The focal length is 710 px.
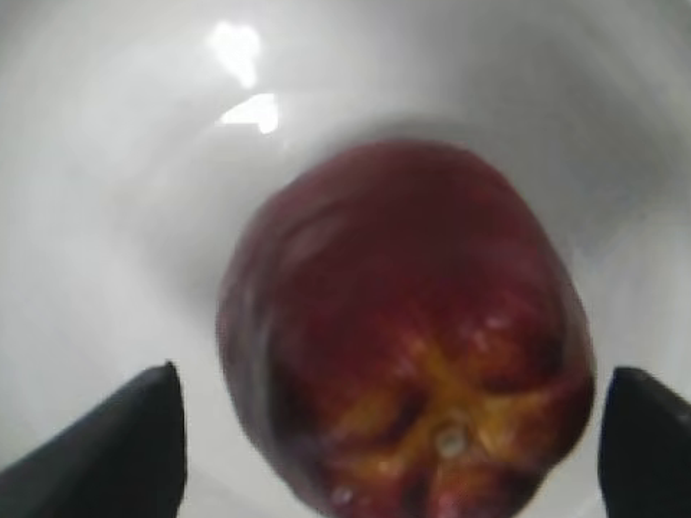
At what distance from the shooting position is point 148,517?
10.7cm

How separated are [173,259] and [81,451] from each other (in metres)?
0.110

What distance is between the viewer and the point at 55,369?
19.1 centimetres

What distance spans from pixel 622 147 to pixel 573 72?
0.025 meters

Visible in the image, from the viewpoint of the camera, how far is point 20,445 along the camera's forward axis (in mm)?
189

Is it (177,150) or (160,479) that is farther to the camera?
(177,150)

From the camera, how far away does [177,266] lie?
0.653 ft

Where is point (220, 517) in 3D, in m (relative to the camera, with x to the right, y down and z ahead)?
(-0.037, 0.078, 0.220)

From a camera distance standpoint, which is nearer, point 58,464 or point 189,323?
point 58,464

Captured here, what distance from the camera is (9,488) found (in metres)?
0.084

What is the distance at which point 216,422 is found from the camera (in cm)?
21.2

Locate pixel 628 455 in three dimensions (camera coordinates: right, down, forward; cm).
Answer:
(4.3, 3.0, 10.8)

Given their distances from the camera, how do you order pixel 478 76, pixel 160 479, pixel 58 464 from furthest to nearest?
pixel 478 76, pixel 160 479, pixel 58 464

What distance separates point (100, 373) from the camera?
0.196m

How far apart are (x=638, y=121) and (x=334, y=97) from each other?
82mm

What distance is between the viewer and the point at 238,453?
0.216 meters

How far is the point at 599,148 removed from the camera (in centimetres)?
18.8

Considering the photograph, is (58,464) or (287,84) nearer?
(58,464)

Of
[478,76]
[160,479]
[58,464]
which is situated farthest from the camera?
[478,76]

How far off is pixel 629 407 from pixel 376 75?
10.7cm

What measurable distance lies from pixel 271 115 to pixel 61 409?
0.311 feet

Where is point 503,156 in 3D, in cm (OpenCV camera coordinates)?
(4.2, -2.7, 18.7)

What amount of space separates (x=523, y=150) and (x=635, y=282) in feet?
0.173
